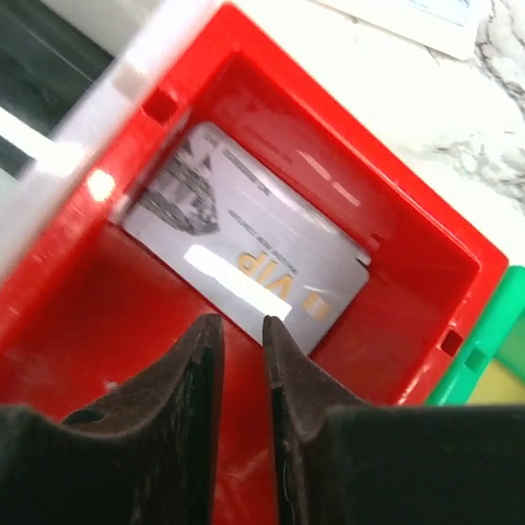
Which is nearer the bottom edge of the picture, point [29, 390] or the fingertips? Point [29, 390] is closer to the bottom edge than the fingertips.
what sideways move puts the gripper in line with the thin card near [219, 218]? For the fingers to line up with the thin card near [219, 218], the hand should shift 0.4 inches left.
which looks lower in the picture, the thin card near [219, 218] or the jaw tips The jaw tips are lower in the picture.
